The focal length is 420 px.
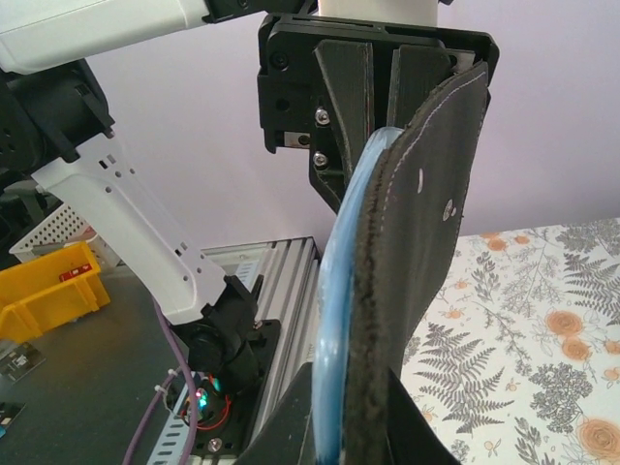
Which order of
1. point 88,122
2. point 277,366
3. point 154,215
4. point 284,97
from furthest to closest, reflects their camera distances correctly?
point 277,366 > point 154,215 > point 88,122 > point 284,97

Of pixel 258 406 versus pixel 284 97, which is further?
pixel 258 406

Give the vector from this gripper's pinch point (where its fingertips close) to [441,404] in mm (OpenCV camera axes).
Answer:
(135, 155, 351)

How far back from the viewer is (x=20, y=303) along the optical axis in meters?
0.689

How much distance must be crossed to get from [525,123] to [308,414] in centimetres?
64.6

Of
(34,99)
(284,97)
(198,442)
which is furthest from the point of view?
(198,442)

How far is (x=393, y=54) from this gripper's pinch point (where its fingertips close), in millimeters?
122

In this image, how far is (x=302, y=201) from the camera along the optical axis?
0.745m

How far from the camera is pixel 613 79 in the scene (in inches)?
21.24

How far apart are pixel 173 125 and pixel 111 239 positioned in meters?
0.353

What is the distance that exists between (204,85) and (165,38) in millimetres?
82

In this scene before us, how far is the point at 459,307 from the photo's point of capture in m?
0.549

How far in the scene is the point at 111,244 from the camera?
0.406 metres

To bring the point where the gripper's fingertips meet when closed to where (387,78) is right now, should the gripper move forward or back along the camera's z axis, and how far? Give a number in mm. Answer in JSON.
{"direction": "forward", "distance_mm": 66}

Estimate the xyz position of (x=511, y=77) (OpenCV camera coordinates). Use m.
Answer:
(0.283, -0.219, 0.563)

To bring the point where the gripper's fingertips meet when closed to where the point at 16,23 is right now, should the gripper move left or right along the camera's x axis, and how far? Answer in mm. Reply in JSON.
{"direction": "left", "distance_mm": 205}

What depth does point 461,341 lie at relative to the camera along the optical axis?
1.657ft

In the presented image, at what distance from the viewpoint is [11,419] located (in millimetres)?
604

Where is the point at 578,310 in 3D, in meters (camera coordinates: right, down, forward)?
(0.336, 0.097, 0.490)

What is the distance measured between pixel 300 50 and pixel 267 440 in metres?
0.145

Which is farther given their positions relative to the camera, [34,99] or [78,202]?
[78,202]

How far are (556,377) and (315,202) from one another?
45.7cm

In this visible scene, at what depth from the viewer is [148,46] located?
63.3cm

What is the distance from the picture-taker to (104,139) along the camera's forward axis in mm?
386

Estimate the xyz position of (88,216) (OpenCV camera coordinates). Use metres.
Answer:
(-0.199, -0.014, 0.391)

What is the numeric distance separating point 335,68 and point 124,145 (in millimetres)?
679

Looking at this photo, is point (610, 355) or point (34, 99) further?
point (610, 355)
